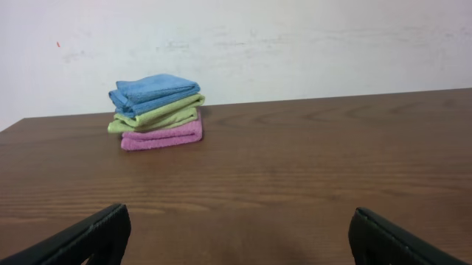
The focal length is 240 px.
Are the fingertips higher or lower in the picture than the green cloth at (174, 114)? The fingertips are lower in the picture.
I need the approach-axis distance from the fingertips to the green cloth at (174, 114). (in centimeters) Roughly 37.7 centimeters.
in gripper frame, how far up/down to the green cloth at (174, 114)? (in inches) You'd move 4.2 inches down.
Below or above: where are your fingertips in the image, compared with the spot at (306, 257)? The fingertips appear above the spot at (306, 257) in the image.
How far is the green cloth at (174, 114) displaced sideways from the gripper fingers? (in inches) It's 5.0 inches to the left.
